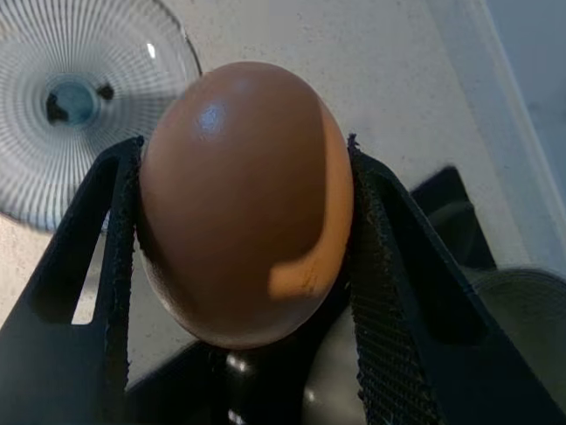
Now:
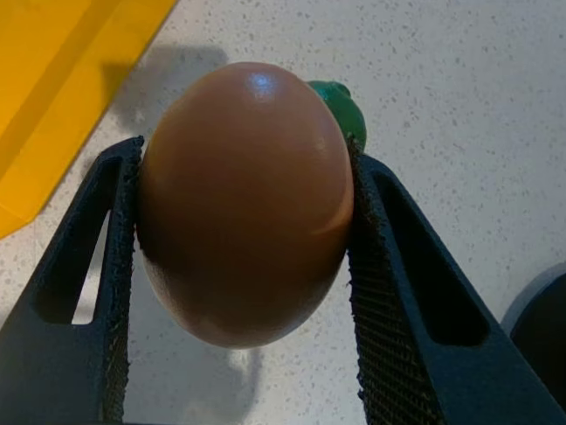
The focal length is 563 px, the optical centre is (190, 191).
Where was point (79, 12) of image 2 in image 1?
out of view
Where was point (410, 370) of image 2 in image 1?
on the gripper
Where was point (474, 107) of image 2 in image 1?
out of view
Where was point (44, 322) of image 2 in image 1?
on the gripper
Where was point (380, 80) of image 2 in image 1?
out of view
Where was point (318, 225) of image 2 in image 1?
on the gripper
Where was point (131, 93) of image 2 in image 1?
out of view
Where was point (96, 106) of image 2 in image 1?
out of view
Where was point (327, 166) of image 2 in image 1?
on the gripper
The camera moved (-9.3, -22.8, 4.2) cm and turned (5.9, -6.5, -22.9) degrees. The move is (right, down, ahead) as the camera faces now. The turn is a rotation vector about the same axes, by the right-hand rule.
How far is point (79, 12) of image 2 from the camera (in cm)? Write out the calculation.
Match in image 1: out of view, so can't triangulate
Depth ≈ 32.3 cm
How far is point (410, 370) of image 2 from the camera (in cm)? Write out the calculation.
Match in image 1: it moves with the camera, so can't triangulate
Depth ≈ 7.8 cm
